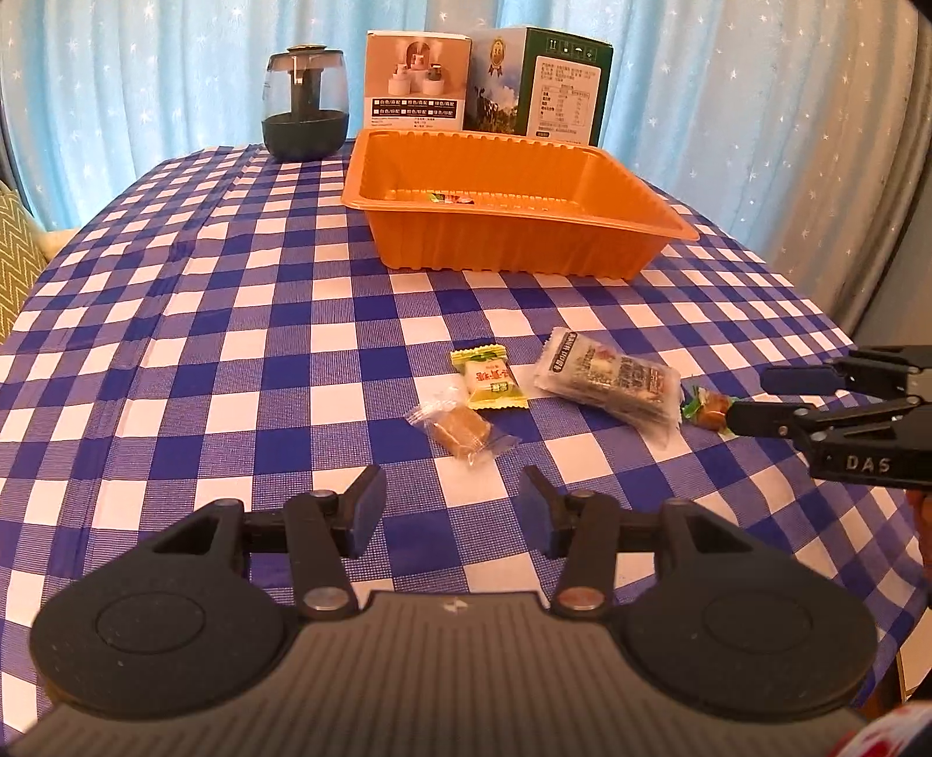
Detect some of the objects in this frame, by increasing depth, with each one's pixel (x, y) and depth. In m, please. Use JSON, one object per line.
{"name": "clear wrapped brown candy", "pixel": [460, 430], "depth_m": 0.202}
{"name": "clear plastic snack packet", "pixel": [445, 418], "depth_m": 0.206}
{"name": "clear plastic snack packet", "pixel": [646, 395], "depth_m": 0.216}
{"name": "yellow candy packet", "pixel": [491, 383], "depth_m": 0.227}
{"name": "orange plastic basket", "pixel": [433, 200], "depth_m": 0.379}
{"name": "green cardboard box", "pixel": [532, 81], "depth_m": 0.428}
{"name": "brown cardboard box", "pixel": [413, 80], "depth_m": 0.469}
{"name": "black transparent humidifier", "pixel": [306, 99], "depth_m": 0.499}

